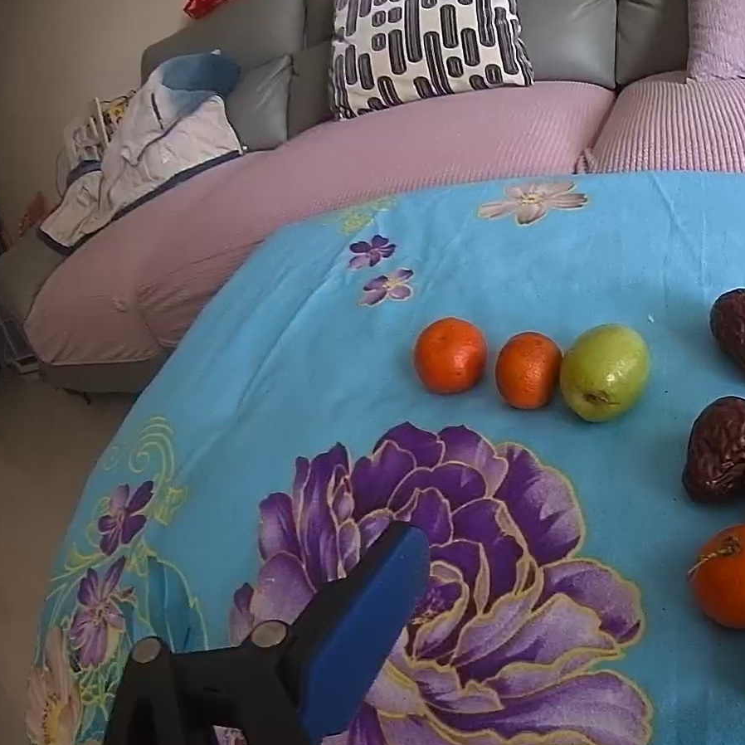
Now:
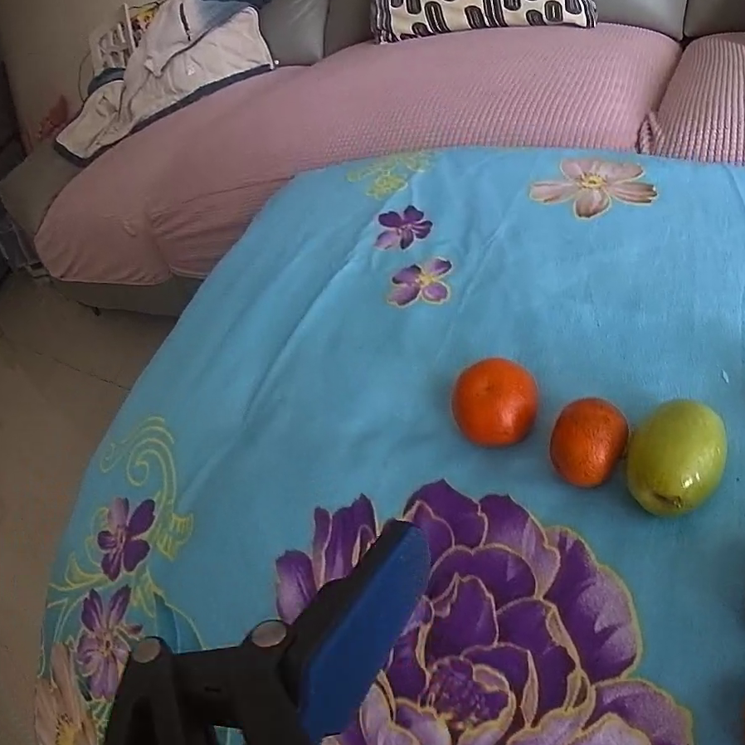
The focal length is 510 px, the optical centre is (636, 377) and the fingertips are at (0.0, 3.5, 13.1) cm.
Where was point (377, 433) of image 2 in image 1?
[352, 398]
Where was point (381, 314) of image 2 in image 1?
[354, 314]
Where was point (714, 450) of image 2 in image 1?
[636, 357]
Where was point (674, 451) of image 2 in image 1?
[597, 356]
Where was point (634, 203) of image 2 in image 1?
[568, 208]
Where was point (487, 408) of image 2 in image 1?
[441, 353]
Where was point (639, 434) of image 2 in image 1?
[569, 353]
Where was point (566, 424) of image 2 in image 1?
[506, 351]
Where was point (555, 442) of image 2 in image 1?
[499, 370]
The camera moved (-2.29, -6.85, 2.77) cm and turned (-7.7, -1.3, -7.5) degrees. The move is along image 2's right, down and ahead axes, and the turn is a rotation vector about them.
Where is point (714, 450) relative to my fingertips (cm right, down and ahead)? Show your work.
Match in image 1: (636, 357)
Lens distortion: small
With the camera's turn undone = (636, 357) rotated by (7.7, 1.3, 7.5) degrees = (655, 289)
Parallax in y = 289 − 450 = -161 px
Pixels from centre = 289 − 377 = -88 px
Depth = (focal length × move down − pixels from centre × move ahead) / parallax = (510 × (-6.85) − (-88) × 2.77) / (-161) = (-3493.5 − (-243.76)) / (-161) = -3249.74 / (-161) = 20.2 cm
Right of the camera = (x − centre x) × depth / focal length = (714 − 636) × 20.2 / 510 = 3.1 cm
Down from the camera = (y − centre y) × depth / focal length = (450 − 377) × 20.2 / 510 = 2.9 cm
From the fingertips = (right, down, depth) − fingertips = (3.1, 2.9, 20.2) − (0.0, 3.5, 13.1) = (3.1, -0.6, 7.1) cm
Between the fingers? no
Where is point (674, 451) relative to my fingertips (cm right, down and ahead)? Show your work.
Match in image 1: (597, 356)
Lens distortion: small
With the camera's turn undone = (597, 356) rotated by (7.7, 1.3, 7.5) degrees = (616, 283)
Parallax in y = 283 − 451 = -168 px
Pixels from centre = 283 − 377 = -94 px
Depth = (focal length × move down − pixels from centre × move ahead) / parallax = (510 × (-6.85) − (-94) × 2.77) / (-168) = (-3493.5 − (-260.38)) / (-168) = -3233.12 / (-168) = 19.2 cm
Right of the camera = (x − centre x) × depth / focal length = (674 − 636) × 19.2 / 510 = 1.4 cm
Down from the camera = (y − centre y) × depth / focal length = (451 − 377) × 19.2 / 510 = 2.8 cm
From the fingertips = (right, down, depth) − fingertips = (1.4, 2.8, 19.2) − (0.0, 3.5, 13.1) = (1.4, -0.7, 6.1) cm
Between the fingers? no
